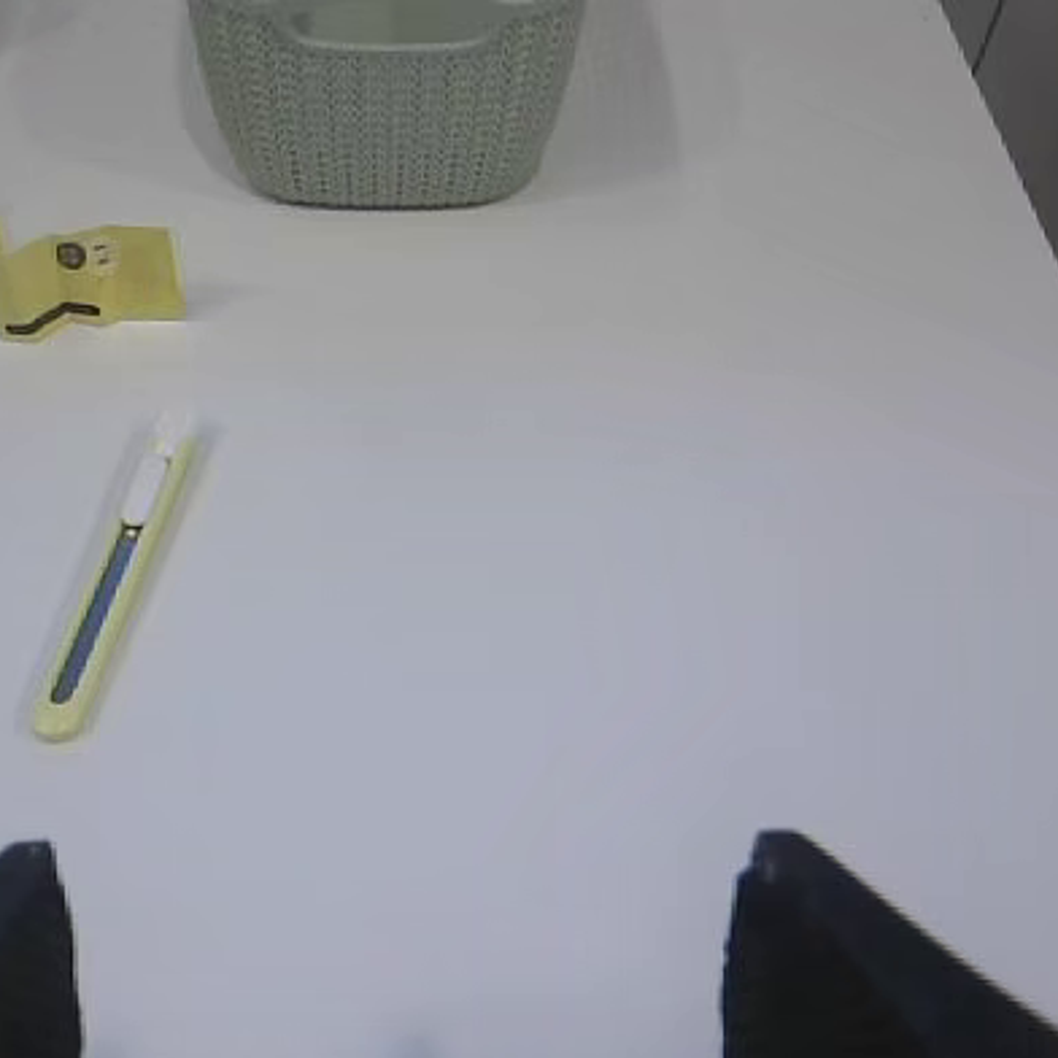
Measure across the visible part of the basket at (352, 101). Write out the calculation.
True size ~ 12.9 cm
Opposite edges: (214, 103), (560, 103)
Apparent size = 560 - 214 = 346 px
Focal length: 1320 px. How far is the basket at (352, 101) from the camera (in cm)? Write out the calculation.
Depth = focal length * true size / apparent size = 1320 * 12.9 / 346 = 49.2 cm
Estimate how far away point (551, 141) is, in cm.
56.0
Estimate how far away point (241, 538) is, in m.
0.42
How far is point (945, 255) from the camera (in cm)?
51.7
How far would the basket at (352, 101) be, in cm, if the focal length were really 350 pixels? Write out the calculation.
Depth = focal length * true size / apparent size = 350 * 12.9 / 346 = 13.0 cm
